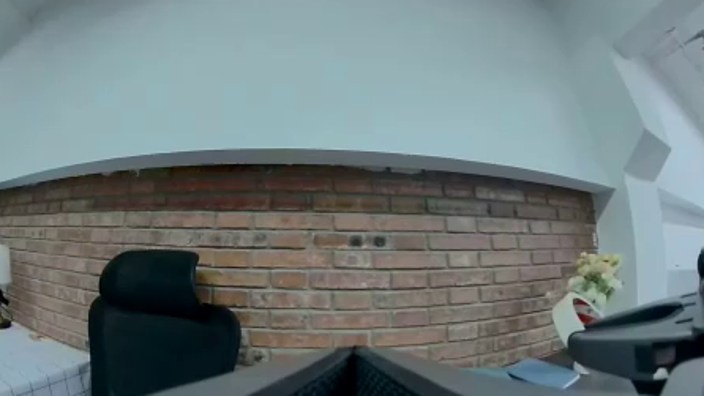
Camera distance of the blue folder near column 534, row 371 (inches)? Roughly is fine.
around 23 in
